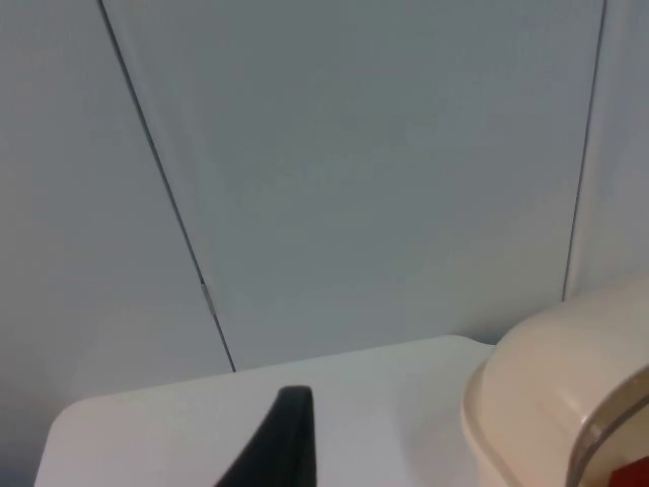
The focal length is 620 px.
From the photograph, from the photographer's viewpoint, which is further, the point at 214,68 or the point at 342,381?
the point at 342,381

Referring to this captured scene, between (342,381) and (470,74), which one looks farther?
(342,381)

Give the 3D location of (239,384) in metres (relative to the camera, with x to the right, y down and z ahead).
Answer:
(-0.104, 0.152, 0.734)

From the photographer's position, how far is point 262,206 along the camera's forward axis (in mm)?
600

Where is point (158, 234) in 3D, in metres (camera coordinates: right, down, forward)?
(-0.165, -0.019, 0.607)

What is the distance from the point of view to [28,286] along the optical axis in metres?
0.628

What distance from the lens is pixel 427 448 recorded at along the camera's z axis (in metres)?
0.632

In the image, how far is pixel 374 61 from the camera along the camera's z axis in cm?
52.2

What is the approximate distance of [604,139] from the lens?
0.598 metres

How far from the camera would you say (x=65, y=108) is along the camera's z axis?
516 millimetres

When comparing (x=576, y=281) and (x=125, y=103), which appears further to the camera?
(x=576, y=281)

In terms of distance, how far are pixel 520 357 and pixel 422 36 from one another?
26.8cm

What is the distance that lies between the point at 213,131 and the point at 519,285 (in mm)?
385

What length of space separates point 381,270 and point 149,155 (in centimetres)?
26.7

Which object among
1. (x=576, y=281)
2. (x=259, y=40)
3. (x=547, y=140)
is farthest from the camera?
(x=576, y=281)

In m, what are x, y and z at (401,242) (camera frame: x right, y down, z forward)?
(0.076, -0.012, 0.650)

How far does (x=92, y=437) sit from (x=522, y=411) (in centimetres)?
48.1

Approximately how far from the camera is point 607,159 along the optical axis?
614mm

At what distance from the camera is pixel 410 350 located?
74.1 centimetres

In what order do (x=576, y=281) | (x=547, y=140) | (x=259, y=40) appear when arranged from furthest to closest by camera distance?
(x=576, y=281)
(x=547, y=140)
(x=259, y=40)

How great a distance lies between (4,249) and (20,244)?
0.056ft

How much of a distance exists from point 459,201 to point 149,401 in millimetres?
422

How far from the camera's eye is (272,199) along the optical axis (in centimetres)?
59.6
